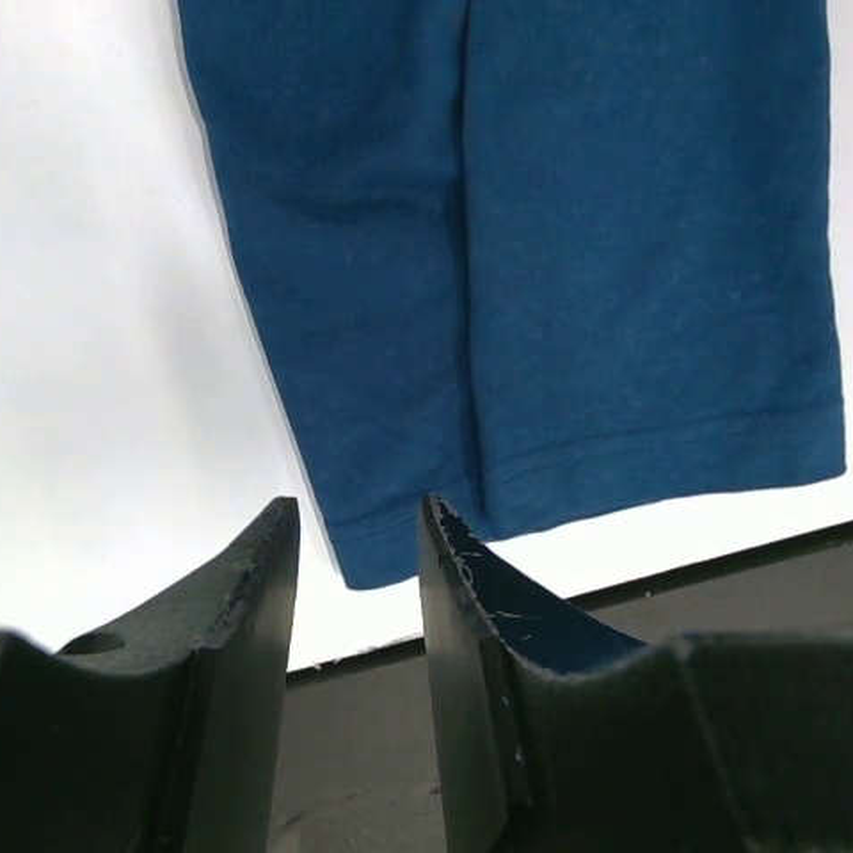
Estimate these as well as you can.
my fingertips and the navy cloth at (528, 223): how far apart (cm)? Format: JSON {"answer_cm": 10.9}
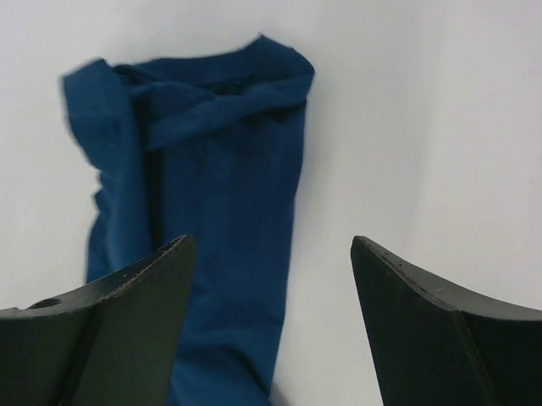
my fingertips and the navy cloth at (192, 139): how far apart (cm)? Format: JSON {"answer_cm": 12.2}
